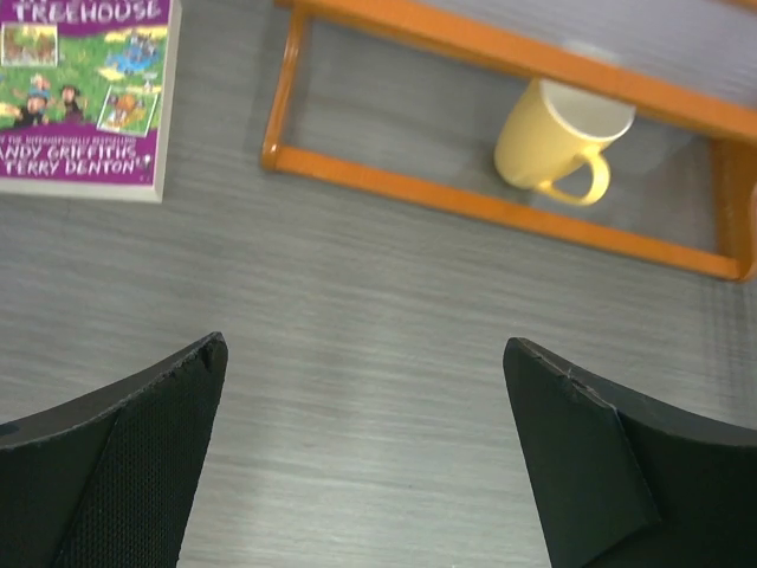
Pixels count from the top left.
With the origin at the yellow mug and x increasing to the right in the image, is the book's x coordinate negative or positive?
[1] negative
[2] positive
1
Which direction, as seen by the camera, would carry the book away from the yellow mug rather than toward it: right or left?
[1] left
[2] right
1
